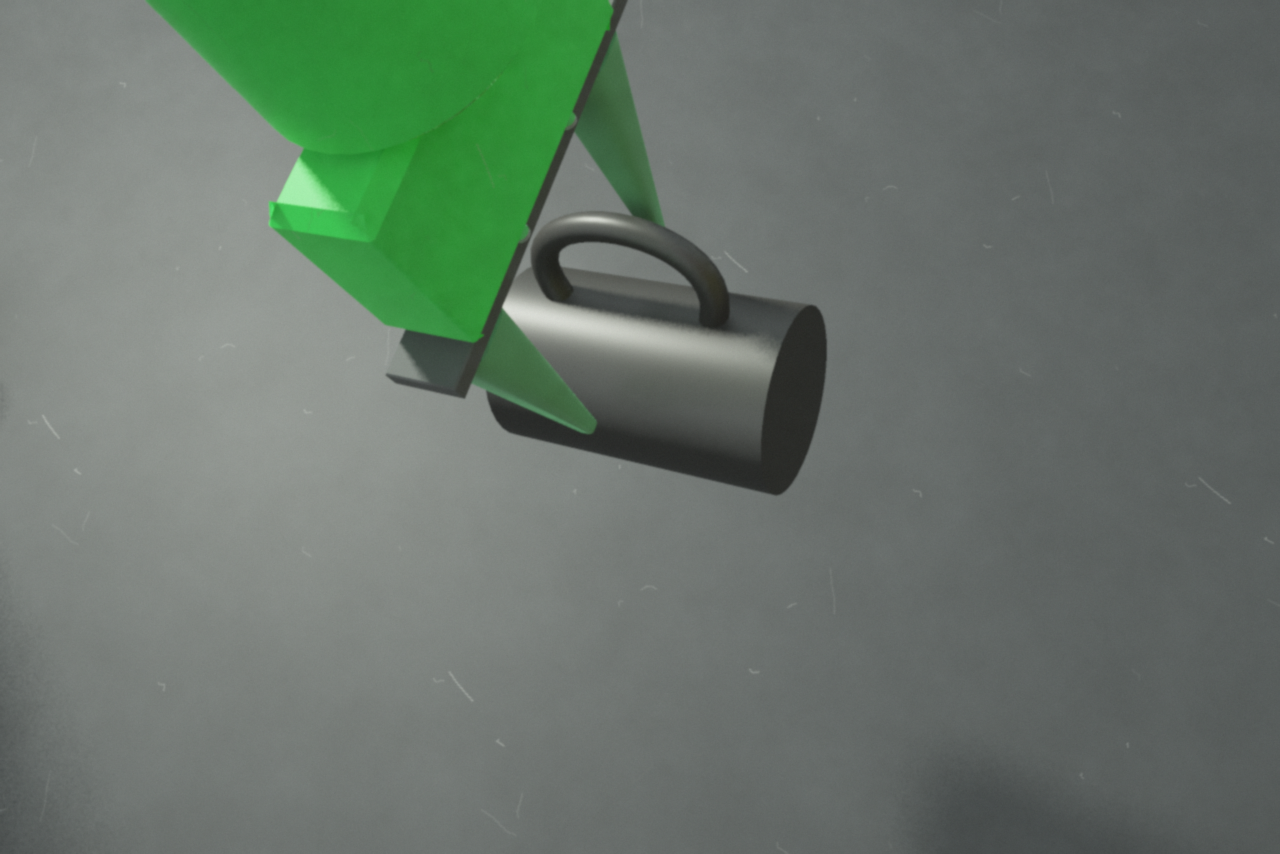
From the camera's point of view, is point column 216, row 318 or the mug at column 669, row 359 farther away?
Answer:
Point column 216, row 318.
Measure how far point column 1004, row 170 and the mug at column 669, row 359 are from each other.
Answer:
Approximately 46.2 centimetres.
Quick sanity check: point column 185, row 397 more than 40 centimetres out from the camera? Write 1 for yes and 0 for no.
Answer:
1
Can you tell how much farther the camera is from point column 614, row 311 than from point column 523, row 73?
Answer:
Approximately 11.4 centimetres.
What's the distance to point column 1004, row 170 from the camera position?
Answer:
Approximately 70.8 centimetres.
Determine whether point column 690, row 794 is located at a distance greater than 100 centimetres from the camera. Write 1 for yes and 0 for no.
Answer:
0
Say the depth of point column 820, row 385.
Answer:
Approximately 38.2 centimetres.
Can you measure point column 614, row 311 to point column 185, row 397?
Answer:
Approximately 42.1 centimetres.
